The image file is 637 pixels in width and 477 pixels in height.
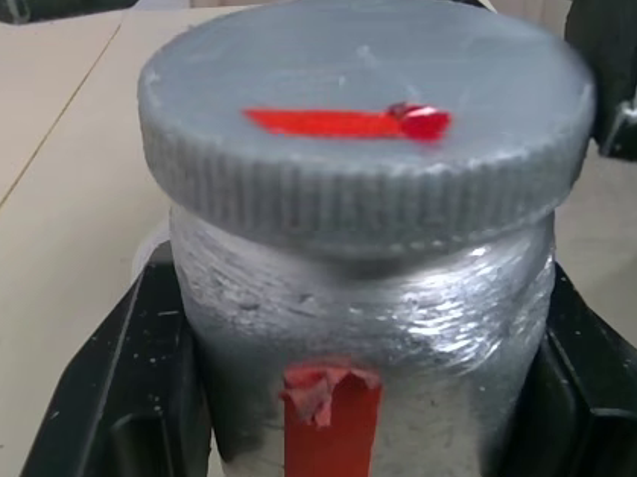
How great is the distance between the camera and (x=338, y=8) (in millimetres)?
80

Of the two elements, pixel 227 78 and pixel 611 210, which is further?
pixel 611 210

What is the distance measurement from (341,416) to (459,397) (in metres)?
0.012

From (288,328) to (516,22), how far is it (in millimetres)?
47

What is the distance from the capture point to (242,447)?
0.072 metres

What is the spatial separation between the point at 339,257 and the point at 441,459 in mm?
30

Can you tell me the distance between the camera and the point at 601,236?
299 millimetres

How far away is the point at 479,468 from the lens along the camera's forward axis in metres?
0.073

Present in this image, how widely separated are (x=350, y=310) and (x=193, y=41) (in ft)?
0.124

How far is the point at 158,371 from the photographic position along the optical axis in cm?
6.2

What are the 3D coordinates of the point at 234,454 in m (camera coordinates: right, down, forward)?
(-0.010, 0.027, 0.075)

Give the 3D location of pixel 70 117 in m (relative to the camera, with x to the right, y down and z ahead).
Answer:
(-0.164, -0.080, 0.385)

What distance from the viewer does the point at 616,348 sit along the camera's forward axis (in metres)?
0.068

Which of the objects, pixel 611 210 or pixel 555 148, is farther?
pixel 611 210

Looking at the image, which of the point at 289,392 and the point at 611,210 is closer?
the point at 289,392

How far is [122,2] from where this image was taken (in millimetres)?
74

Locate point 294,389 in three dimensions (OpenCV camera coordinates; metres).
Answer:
(-0.003, 0.015, 0.061)

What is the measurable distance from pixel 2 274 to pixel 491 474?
254 millimetres

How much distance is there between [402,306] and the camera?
0.183ft

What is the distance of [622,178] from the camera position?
33.6cm
